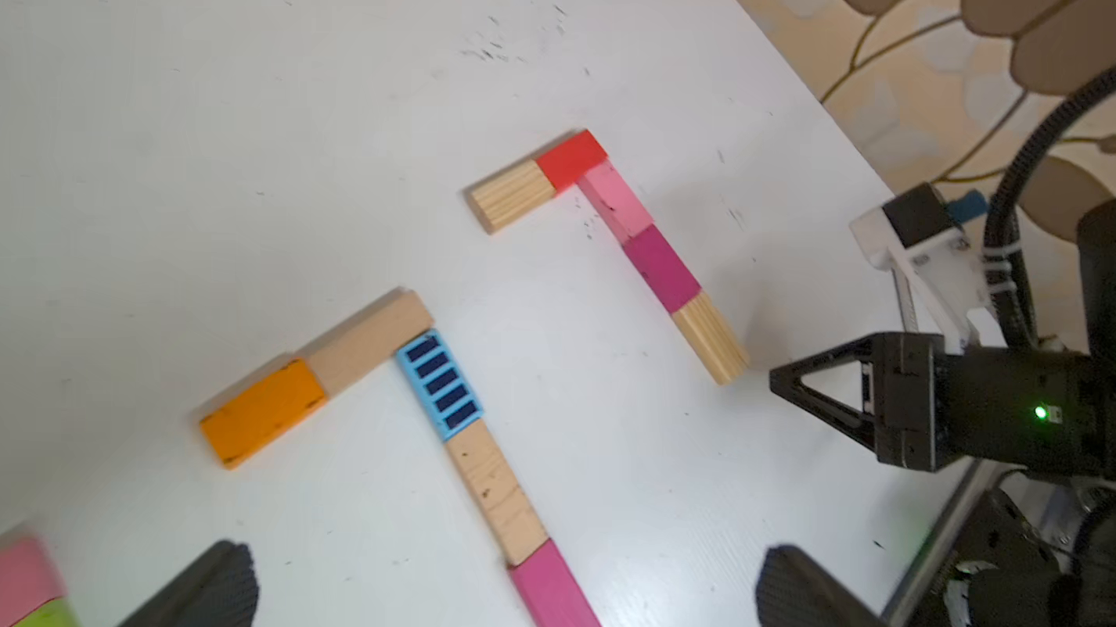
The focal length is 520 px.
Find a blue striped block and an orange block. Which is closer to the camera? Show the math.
Blue striped block: at (440, 386), depth ≈ 31.0 cm
Orange block: at (264, 412), depth ≈ 27.7 cm
Comparison: 27.7 < 31.0
Closer to the camera: orange block
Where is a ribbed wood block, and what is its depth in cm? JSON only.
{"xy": [509, 197], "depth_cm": 37.4}
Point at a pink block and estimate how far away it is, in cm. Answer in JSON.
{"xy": [615, 205], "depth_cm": 40.3}
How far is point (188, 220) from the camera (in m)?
0.32
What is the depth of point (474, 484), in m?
0.29
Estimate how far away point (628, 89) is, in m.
0.47
